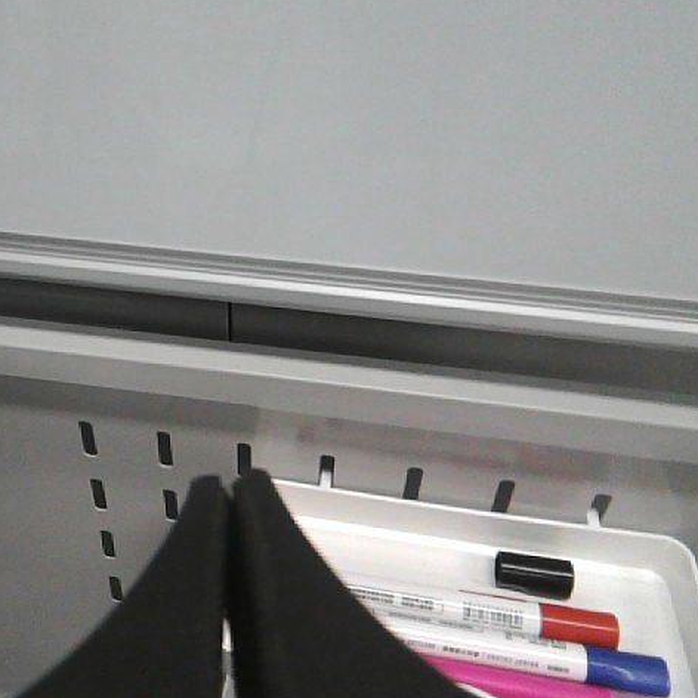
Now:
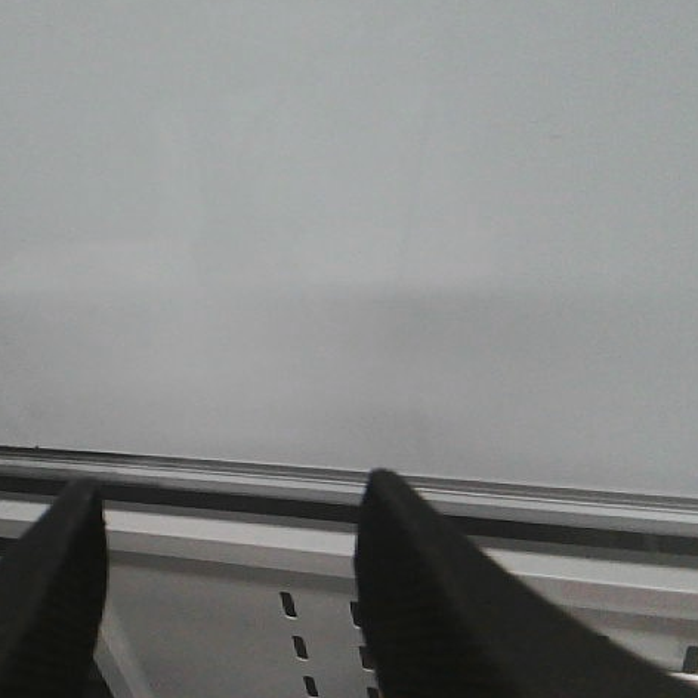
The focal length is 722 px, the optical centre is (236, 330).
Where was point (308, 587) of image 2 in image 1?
[111, 415]
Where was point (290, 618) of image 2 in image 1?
[89, 457]
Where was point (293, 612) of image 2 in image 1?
[93, 449]
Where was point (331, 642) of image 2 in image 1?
[134, 486]
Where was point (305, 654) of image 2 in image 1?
[104, 502]
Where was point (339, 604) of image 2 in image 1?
[145, 436]
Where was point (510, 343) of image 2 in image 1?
[362, 69]
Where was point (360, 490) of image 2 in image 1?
[176, 274]
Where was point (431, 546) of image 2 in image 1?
on the gripper
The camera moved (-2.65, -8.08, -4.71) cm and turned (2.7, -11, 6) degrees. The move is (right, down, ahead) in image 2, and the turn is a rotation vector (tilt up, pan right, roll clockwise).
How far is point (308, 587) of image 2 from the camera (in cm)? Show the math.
Same point in image 1: (111, 415)
Lens distortion: small
Without the rotation = (111, 415) rotated by (-2.7, 11, -6) degrees = (261, 454)
Parallax in y = 454 − 587 = -133 px
Pixels from centre = 454 − 330 = 124 px
Depth = (focal length × move down − pixels from centre × move ahead) / parallax = (722 × (-8.08) − 124 × (-4.71)) / (-133) = (-5833.76 − (-584.04)) / (-133) = -5249.72 / (-133) = 39.5 cm
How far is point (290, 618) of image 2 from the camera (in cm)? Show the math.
Same point in image 1: (89, 457)
Lens distortion: small
Without the rotation = (89, 457) rotated by (-2.7, 11, -6) degrees = (244, 497)
Parallax in y = 497 − 618 = -121 px
Pixels from centre = 497 − 330 = 167 px
Depth = (focal length × move down − pixels from centre × move ahead) / parallax = (722 × (-8.08) − 167 × (-4.71)) / (-121) = (-5833.76 − (-786.57)) / (-121) = -5047.19 / (-121) = 41.7 cm
